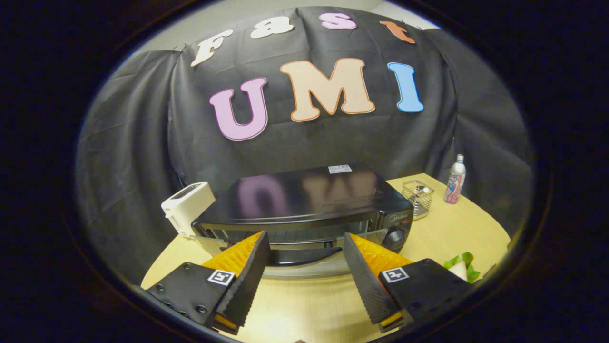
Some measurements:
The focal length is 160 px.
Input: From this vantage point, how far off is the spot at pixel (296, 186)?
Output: about 0.270 m
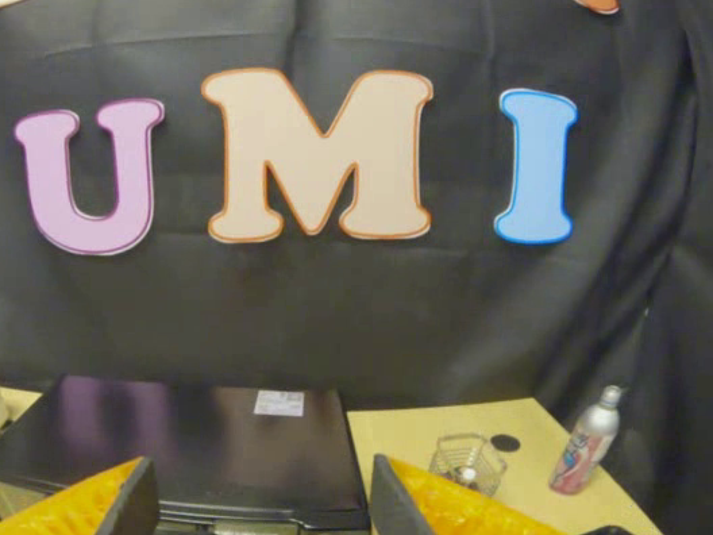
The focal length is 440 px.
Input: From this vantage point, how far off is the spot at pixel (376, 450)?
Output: about 0.612 m
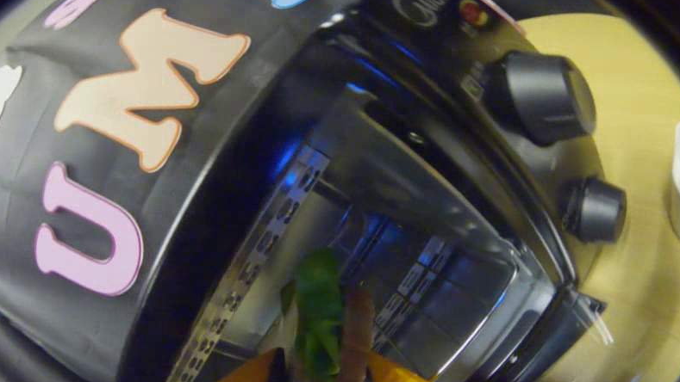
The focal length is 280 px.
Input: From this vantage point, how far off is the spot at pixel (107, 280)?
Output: about 0.435 m
